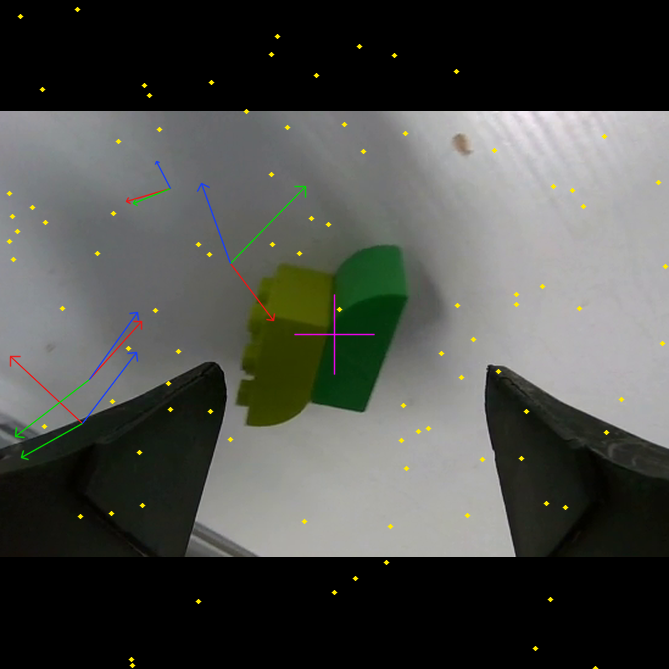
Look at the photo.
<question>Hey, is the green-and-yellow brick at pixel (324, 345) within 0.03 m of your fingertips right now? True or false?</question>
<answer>true</answer>
